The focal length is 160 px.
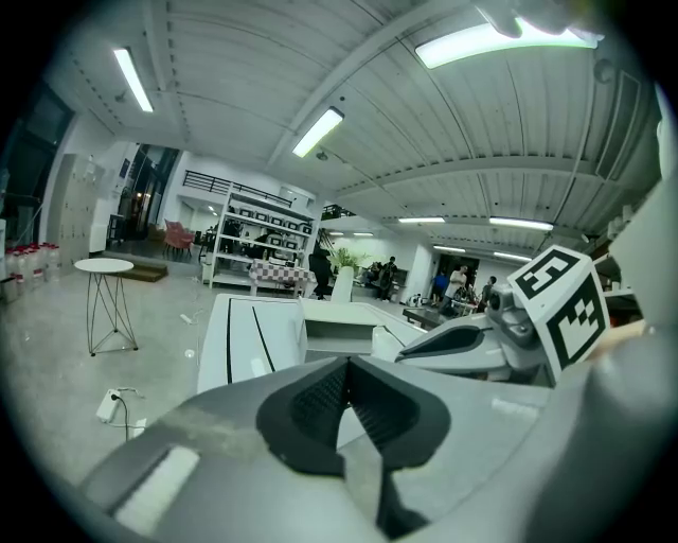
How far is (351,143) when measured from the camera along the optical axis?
202.7 centimetres

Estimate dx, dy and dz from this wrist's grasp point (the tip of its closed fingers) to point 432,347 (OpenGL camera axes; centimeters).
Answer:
(8.7, -2.3, -3.6)

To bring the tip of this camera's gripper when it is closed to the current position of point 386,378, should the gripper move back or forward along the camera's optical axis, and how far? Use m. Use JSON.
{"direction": "back", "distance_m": 0.038}

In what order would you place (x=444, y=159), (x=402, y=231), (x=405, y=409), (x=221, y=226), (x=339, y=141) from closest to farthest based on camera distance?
(x=405, y=409) → (x=444, y=159) → (x=339, y=141) → (x=221, y=226) → (x=402, y=231)

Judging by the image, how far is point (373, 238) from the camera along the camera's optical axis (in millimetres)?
4688

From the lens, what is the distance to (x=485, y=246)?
3775 millimetres

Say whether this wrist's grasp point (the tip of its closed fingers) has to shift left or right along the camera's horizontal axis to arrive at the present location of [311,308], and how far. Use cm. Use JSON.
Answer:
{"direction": "left", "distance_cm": 8.7}

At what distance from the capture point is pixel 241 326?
0.348m

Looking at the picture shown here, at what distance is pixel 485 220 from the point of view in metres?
2.782

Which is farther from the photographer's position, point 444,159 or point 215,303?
point 444,159

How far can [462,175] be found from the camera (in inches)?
75.40

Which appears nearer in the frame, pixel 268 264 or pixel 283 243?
pixel 268 264

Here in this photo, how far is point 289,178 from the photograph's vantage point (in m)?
3.213

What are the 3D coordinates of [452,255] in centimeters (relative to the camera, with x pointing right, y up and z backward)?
(358.0, 61.4, -455.1)

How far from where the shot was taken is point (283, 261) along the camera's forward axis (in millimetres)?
2060

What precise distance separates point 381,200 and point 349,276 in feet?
11.968

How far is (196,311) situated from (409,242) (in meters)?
4.958

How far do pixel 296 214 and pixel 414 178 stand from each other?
2.360 metres

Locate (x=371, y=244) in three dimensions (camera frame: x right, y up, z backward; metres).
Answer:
(0.875, 0.888, -4.700)

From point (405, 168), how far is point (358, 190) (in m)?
1.197

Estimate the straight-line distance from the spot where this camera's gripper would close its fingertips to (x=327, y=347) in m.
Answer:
0.274

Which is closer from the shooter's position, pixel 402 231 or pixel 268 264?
pixel 268 264

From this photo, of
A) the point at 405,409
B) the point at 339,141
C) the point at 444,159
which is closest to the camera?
the point at 405,409

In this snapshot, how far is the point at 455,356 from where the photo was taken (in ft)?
0.364

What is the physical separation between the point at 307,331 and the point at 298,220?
3.350m

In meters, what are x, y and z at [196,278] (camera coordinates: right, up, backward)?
(-2.886, -0.087, -2.520)

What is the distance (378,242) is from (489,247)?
341.9cm
